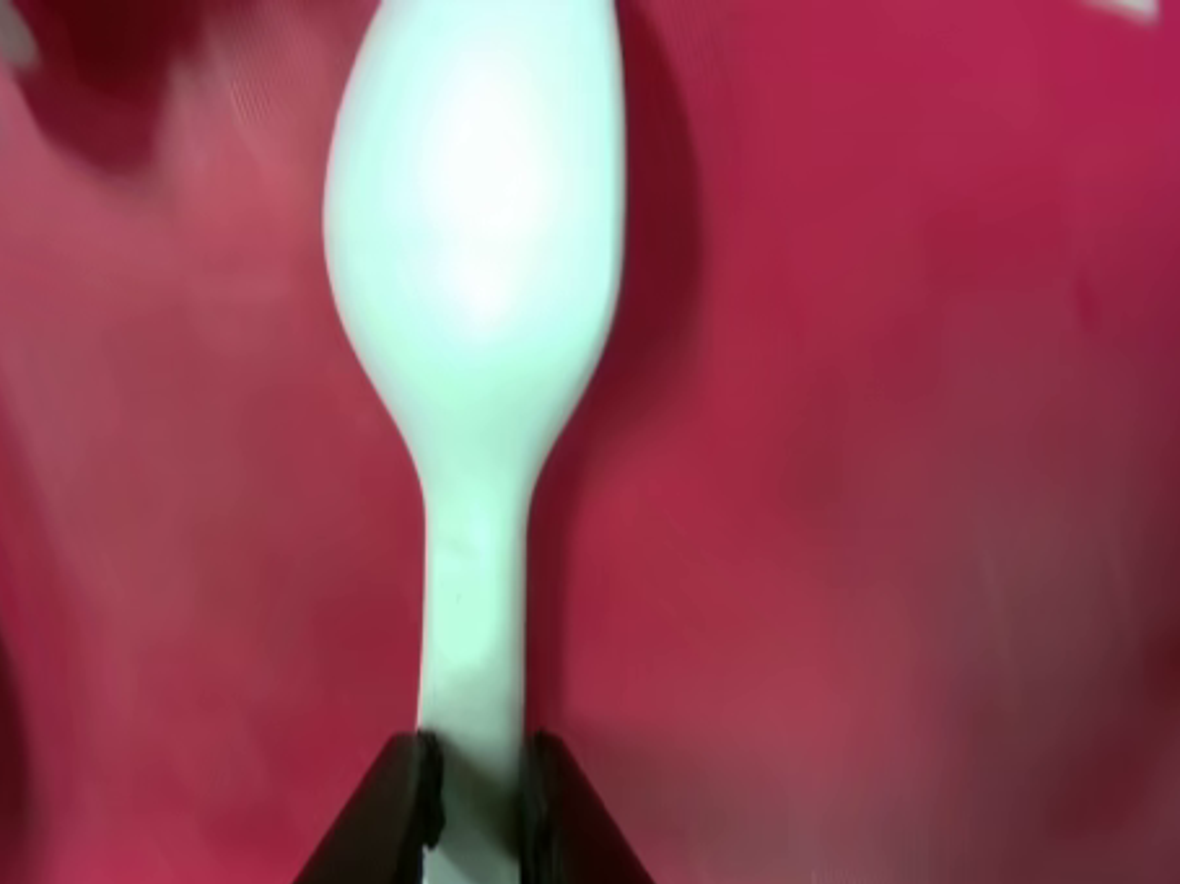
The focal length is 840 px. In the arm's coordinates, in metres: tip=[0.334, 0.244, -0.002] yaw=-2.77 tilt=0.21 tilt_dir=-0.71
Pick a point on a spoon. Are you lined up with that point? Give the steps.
Spoon: pixel (478, 234)
Where the gripper would land: (470, 772)
Error right in the image ≈ 0.001 m
Error up in the image ≈ 0.059 m
Image right, in the arm's axes = (cos(yaw), sin(yaw)) = (cos(-2.77), sin(-2.77)) = (-0.932, -0.363)
Image up, in the arm's axes = (-sin(yaw), cos(yaw)) = (0.363, -0.932)
Move = error right × image right + error up × image up = 0.001 × (-0.932, -0.363) + 0.059 × (0.363, -0.932) = (0.020, -0.055) m
Goal = tip + move = (0.334, 0.244) + (0.020, -0.055) = (0.354, 0.189) m
Distance to move = √(0.020² + (-0.055)²) = 0.059 m
Lined up (within 0.02 m)? 0.059 ≥ 0.02, so no
